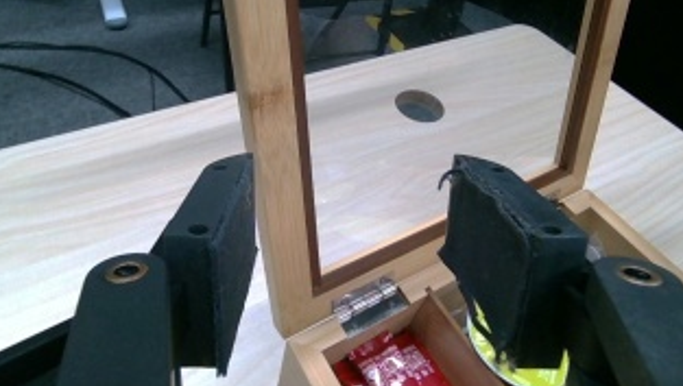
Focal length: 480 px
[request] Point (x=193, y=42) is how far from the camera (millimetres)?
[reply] 1524 millimetres
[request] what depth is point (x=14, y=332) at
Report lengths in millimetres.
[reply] 275 millimetres
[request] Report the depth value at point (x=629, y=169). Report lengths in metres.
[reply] 0.463 metres
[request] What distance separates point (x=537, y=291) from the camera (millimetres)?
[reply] 78 millimetres
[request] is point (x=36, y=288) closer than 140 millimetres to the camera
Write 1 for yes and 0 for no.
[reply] 0
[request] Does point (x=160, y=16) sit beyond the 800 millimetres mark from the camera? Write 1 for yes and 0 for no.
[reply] 1
